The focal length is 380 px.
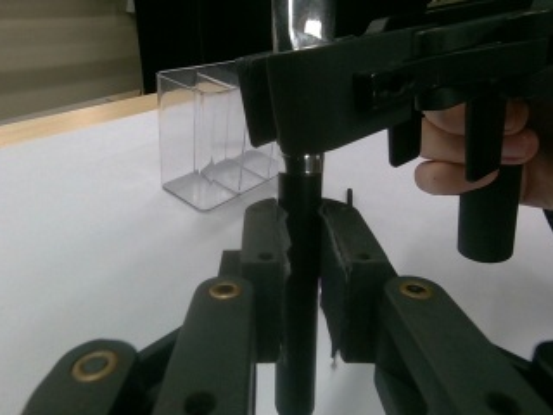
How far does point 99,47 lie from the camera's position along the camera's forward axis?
147.7cm

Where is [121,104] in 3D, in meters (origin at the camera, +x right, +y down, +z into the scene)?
(-0.222, -0.147, 0.525)

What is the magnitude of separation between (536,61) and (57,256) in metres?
0.265

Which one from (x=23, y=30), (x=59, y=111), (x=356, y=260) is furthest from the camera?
(x=59, y=111)

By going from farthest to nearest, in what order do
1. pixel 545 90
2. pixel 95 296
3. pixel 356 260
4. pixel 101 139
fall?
1. pixel 101 139
2. pixel 95 296
3. pixel 545 90
4. pixel 356 260

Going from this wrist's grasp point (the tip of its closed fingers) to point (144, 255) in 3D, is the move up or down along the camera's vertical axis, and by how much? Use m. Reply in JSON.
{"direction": "down", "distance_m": 0.026}

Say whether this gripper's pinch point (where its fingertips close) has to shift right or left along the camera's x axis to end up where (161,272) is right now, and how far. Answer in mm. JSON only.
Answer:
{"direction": "left", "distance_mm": 82}

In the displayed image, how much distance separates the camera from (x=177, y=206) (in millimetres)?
306

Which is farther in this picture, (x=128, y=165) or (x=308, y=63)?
(x=128, y=165)

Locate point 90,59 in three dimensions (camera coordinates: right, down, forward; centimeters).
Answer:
(-74.7, -59.4, 146.4)

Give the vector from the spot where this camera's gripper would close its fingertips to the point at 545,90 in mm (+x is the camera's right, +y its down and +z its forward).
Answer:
(73, -41, 0)

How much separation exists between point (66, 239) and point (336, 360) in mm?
196

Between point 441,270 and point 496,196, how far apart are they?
122 millimetres

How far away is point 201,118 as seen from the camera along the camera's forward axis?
0.877 ft

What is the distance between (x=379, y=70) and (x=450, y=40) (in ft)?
0.097

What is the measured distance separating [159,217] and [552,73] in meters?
0.253

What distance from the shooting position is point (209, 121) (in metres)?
0.263

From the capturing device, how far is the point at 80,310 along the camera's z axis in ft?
0.687

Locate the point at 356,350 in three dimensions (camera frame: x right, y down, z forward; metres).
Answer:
(0.016, 0.029, 0.077)

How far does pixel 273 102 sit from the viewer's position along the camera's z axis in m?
0.086

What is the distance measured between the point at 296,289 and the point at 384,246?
0.231 metres

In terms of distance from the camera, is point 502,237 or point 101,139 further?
point 101,139

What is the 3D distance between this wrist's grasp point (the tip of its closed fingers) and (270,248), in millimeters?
42

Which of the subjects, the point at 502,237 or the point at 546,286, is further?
the point at 546,286

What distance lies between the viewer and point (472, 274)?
0.940 feet

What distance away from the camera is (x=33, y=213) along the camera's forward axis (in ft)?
0.891

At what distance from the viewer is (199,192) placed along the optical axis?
30.0 centimetres
